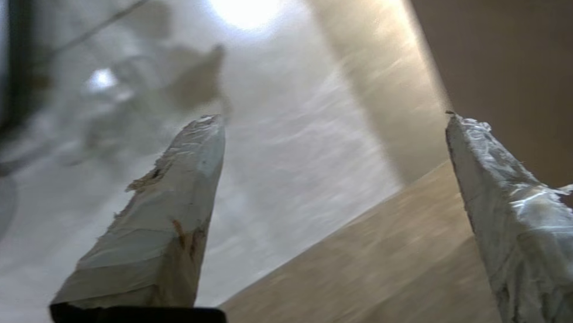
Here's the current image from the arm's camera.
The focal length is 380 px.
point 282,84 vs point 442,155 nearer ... point 282,84
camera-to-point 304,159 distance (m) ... 0.722
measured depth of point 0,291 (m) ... 0.687
